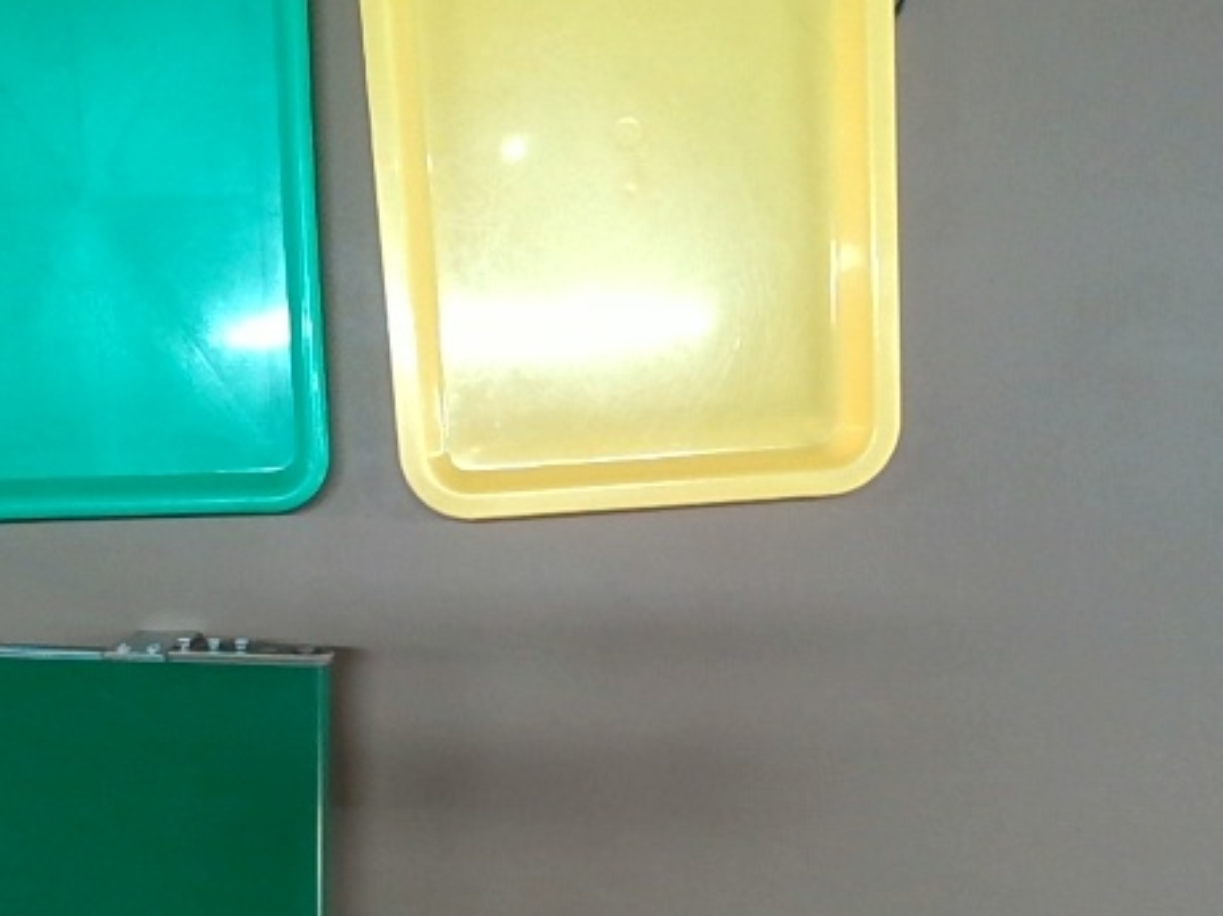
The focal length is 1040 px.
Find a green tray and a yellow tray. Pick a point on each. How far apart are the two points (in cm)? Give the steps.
Green tray: at (65, 137), depth ≈ 54.7 cm
Yellow tray: at (636, 145), depth ≈ 54.6 cm
Difference in the image plane ≈ 30.4 cm
Depth difference = 54.7 - 54.6 = 0.1 cm
Total distance = √(difference in the image plane² + depth difference²) = √(30.4² + 0.1²) = 30.4 cm
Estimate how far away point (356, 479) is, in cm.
57.2
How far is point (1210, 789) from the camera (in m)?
0.60
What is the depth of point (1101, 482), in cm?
57.2
